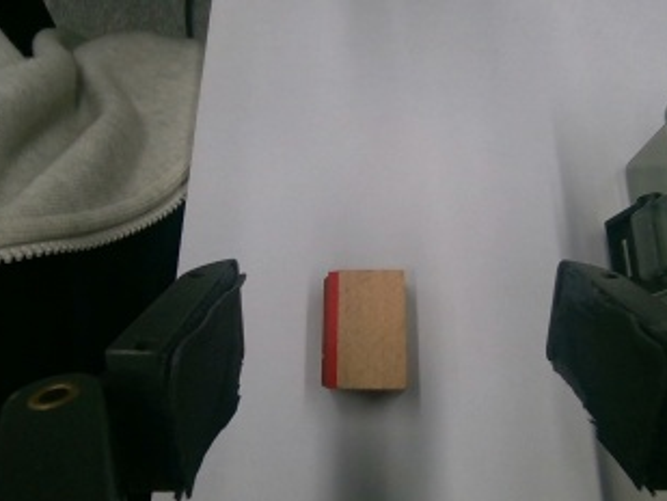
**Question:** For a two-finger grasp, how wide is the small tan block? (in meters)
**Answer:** 0.024 m.

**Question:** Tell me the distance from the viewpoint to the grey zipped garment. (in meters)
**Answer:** 0.192 m.

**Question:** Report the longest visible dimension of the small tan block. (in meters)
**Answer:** 0.035 m.

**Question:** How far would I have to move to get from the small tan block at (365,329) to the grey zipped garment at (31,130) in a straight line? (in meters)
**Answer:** 0.165 m.

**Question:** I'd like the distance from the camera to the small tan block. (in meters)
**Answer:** 0.138 m.

